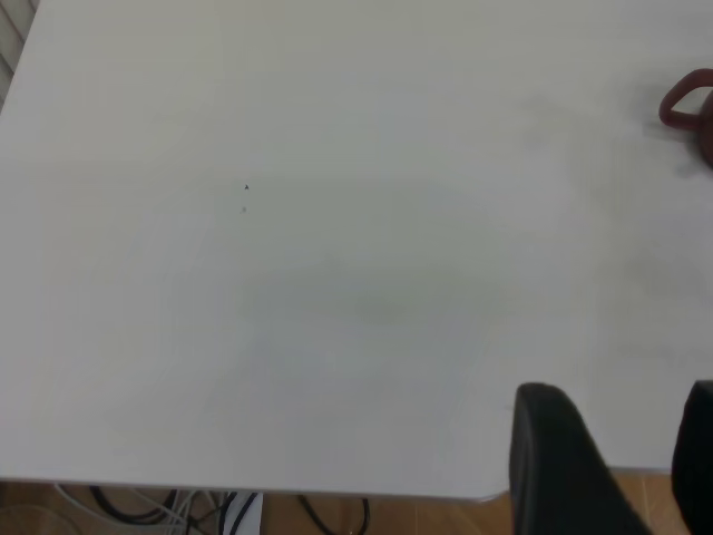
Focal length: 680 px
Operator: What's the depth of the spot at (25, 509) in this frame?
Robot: about 113.4 cm
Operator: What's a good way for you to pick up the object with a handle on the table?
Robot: Grip the handle gently, keeping it upright.
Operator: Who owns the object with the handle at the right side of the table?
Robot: I can't tell from the photo who owns it.
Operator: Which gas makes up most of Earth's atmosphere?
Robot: Nitrogen
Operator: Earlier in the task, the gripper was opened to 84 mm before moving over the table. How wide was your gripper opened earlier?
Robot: 84 mm
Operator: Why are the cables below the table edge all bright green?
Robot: They aren't green; they're black and whitish.
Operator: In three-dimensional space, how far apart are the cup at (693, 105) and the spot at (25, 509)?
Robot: about 113.5 cm
